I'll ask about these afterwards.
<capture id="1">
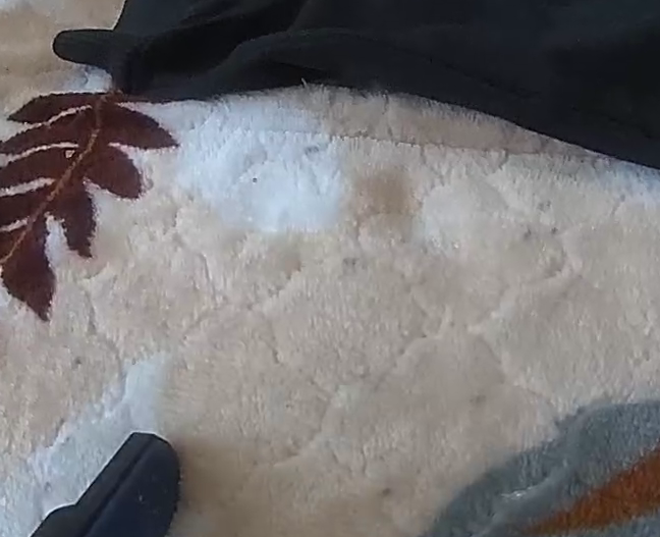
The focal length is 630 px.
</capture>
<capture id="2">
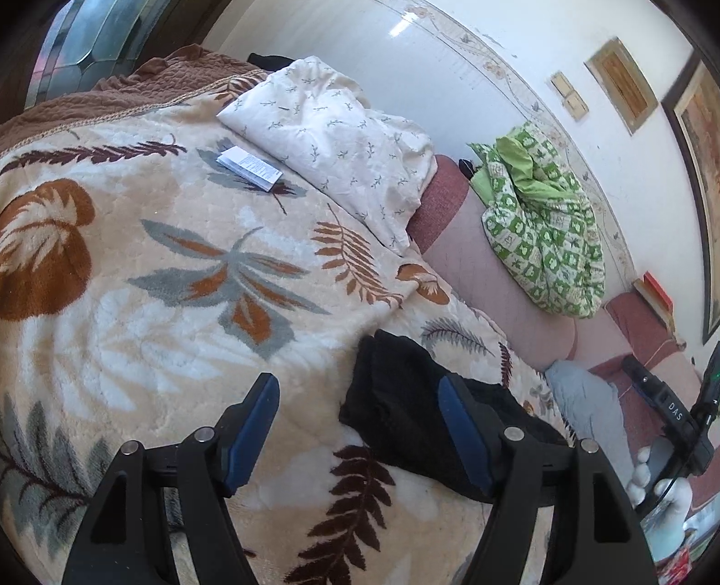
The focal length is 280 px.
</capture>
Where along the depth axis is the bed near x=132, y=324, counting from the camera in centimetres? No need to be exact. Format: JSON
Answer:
{"value_cm": 12}
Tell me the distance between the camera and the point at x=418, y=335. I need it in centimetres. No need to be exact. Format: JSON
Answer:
{"value_cm": 36}
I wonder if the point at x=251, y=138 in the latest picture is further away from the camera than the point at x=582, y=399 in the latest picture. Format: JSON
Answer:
{"value": false}
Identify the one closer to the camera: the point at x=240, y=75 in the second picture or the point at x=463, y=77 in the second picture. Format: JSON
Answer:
{"value": "point at x=240, y=75 in the second picture"}
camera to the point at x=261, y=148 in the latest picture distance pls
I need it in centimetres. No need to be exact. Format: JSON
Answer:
{"value_cm": 37}
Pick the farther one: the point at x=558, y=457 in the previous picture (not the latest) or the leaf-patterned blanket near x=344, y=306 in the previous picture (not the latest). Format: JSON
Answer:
{"value": "leaf-patterned blanket near x=344, y=306 in the previous picture (not the latest)"}
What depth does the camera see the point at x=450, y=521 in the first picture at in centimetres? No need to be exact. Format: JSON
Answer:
{"value_cm": 10}
